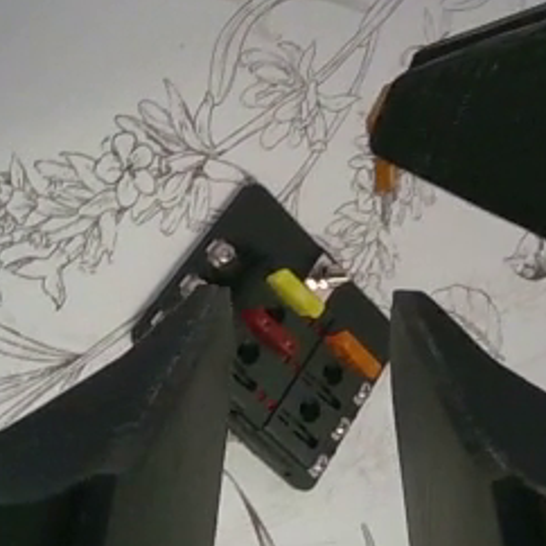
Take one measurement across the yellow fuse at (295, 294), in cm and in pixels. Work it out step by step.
Real size ≈ 2.0 cm
Endpoints: (273, 272), (316, 315)
Size in pixels = sqrt((316 - 273)^2 + (315 - 272)^2) = 61 px
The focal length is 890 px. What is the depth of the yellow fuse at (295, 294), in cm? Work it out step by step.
Distance = focal length * real size / size in pixels = 890 * 2.0 / 61 = 29.2 cm
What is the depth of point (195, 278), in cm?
28.4
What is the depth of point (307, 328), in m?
0.292
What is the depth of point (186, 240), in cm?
29.2
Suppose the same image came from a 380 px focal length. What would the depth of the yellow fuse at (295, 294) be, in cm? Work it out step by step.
Distance = focal length * real size / size in pixels = 380 * 2.0 / 61 = 12.5 cm
